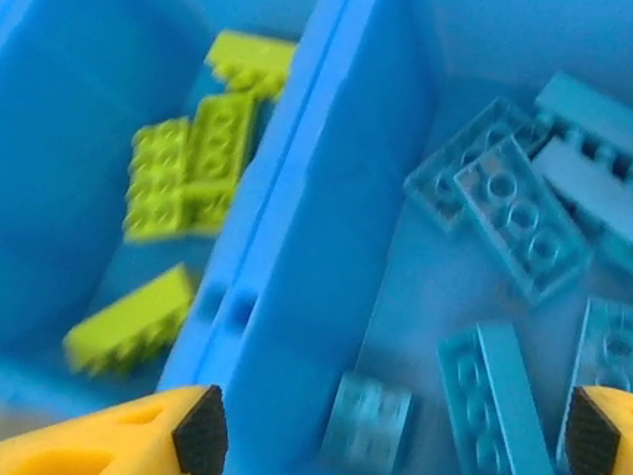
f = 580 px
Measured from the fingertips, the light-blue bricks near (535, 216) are 17.0 cm away.
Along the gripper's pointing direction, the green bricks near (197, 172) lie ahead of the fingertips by 21.1 cm.
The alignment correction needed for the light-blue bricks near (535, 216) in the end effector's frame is 6.1 cm right and 4.4 cm down.
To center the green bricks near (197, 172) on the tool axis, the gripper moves 10.5 cm left and 4.9 cm down.
